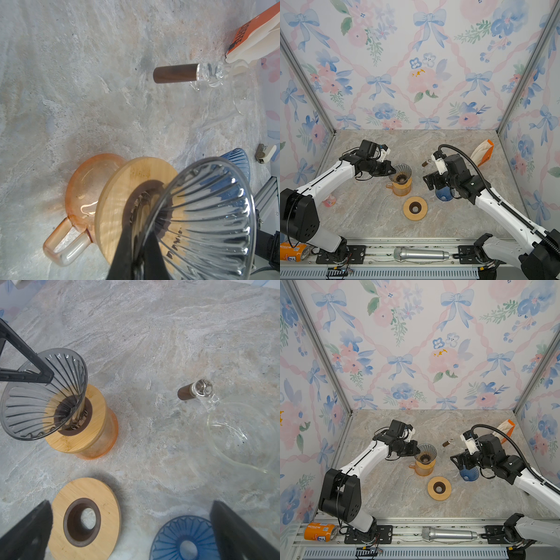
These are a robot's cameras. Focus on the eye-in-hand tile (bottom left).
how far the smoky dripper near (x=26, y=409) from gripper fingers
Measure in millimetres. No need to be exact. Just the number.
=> 187
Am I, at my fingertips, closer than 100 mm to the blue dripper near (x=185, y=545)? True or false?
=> false
